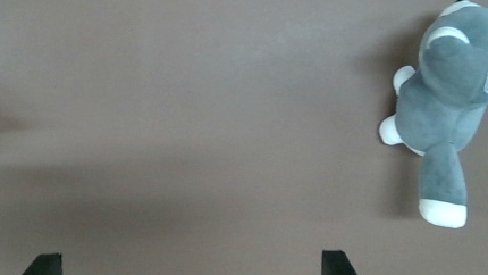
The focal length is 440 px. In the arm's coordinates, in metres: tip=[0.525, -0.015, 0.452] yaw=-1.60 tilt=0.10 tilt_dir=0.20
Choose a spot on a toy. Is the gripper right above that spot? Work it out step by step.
Toy: at (477, 55)
Where the gripper would land: (218, 134)
Error right in the picture ≈ 0.281 m
Error up in the picture ≈ 0.097 m
Picture right, in the arm's axes = (cos(yaw), sin(yaw)) = (cos(-1.60), sin(-1.60)) = (-0.029, -1.000)
Picture up, in the arm's axes = (-sin(yaw), cos(yaw)) = (1.000, -0.029)
Move = error right × picture right + error up × picture up = 0.281 × (-0.029, -1.000) + 0.097 × (1.000, -0.029) = (0.089, -0.284) m
Goal = tip + move = (0.525, -0.015) + (0.089, -0.284) = (0.614, -0.299) m
Distance to move = √(0.089² + (-0.284)²) = 0.298 m
Lined up (within 0.02 m)? 0.298 ≥ 0.02, so no
